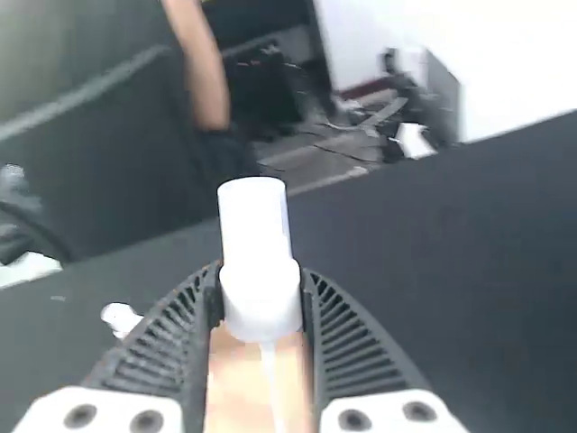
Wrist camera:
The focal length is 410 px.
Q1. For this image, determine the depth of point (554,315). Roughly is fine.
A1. 35 cm.

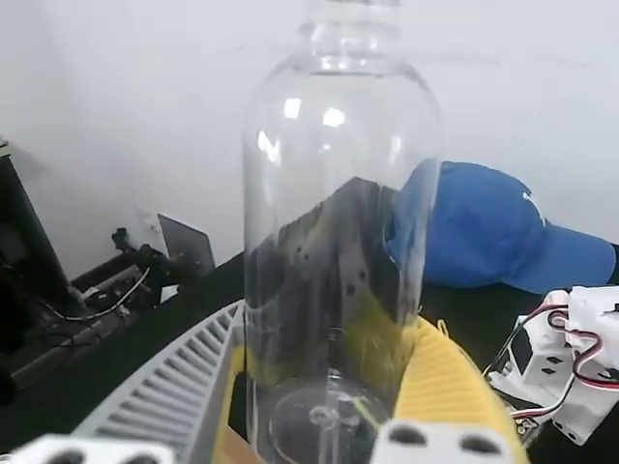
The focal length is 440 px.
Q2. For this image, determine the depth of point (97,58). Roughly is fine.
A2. 117 cm.

